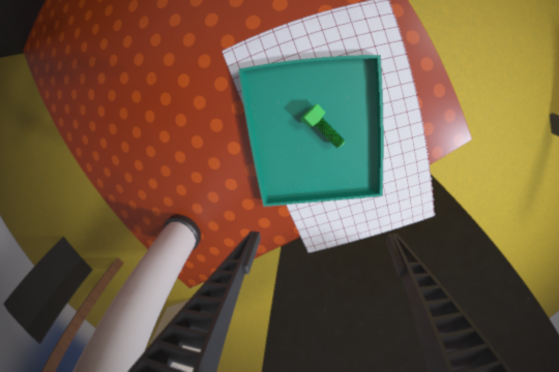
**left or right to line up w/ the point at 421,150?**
right

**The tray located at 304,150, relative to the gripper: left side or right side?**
left

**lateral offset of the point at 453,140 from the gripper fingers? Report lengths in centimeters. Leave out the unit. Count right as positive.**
25

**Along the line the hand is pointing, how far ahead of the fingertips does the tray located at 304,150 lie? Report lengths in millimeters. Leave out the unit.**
294

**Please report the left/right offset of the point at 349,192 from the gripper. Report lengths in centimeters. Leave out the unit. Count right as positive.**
5

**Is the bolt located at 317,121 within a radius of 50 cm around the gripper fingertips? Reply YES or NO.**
YES

